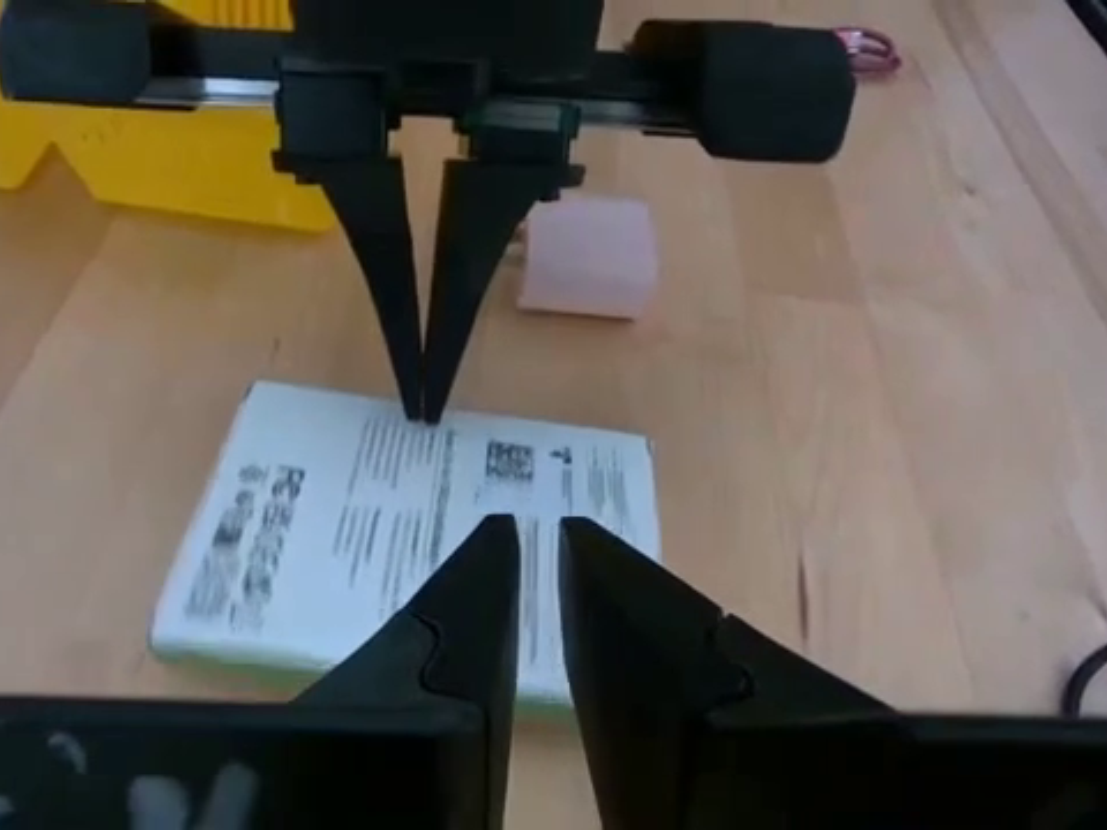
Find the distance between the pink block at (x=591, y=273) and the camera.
Its depth is about 23.7 centimeters.

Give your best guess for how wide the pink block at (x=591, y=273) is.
It measures about 4.1 centimeters.

